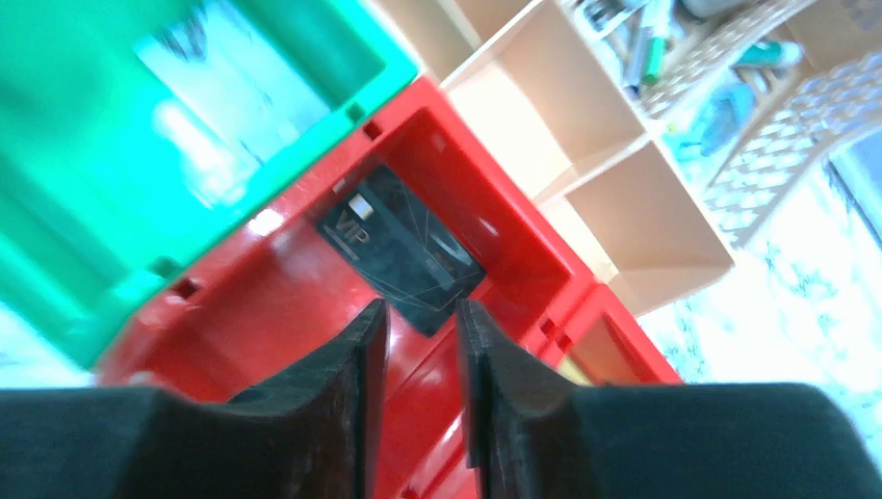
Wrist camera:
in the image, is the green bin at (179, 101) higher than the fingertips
Yes.
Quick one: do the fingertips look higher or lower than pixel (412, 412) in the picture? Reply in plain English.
In the picture, the fingertips appear higher than pixel (412, 412).
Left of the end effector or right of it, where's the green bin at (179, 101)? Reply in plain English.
From the hand's current position, the green bin at (179, 101) is to the left.
